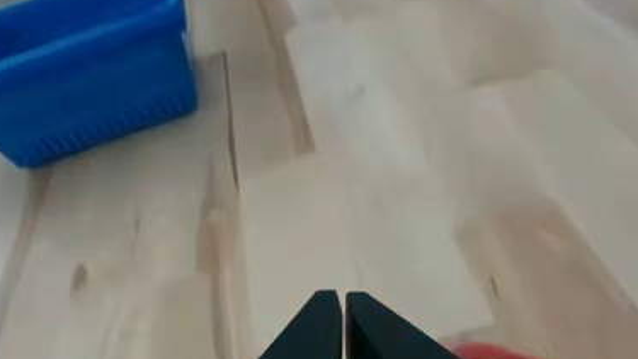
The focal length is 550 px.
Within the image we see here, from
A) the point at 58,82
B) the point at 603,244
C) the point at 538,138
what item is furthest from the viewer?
the point at 58,82

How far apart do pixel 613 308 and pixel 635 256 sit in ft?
0.083

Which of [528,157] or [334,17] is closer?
[528,157]

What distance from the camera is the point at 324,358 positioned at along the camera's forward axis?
7.4cm

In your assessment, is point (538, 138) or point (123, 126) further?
point (123, 126)

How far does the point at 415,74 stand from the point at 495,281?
15.4cm

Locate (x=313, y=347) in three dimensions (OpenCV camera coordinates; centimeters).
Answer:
(-0.1, 2.4, 7.7)

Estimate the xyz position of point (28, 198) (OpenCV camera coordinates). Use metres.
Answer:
(-0.175, 0.011, 0.322)

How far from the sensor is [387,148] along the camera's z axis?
0.276m

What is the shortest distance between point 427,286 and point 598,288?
57mm

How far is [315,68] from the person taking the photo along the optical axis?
35.5 cm

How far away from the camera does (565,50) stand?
0.995 feet

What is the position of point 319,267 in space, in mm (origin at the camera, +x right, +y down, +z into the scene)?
(0, 37, 227)

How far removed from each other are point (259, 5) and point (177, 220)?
0.245m

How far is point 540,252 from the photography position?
20.8 cm

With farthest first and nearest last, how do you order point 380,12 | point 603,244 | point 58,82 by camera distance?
point 380,12, point 58,82, point 603,244

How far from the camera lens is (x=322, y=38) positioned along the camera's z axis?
38.3 centimetres

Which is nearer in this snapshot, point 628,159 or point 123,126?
point 628,159

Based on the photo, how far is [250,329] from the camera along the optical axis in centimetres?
21.1

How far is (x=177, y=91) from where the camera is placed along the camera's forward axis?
34.1 cm

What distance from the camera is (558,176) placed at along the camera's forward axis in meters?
0.235

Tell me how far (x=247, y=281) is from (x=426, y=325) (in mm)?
78

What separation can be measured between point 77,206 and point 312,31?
200 millimetres
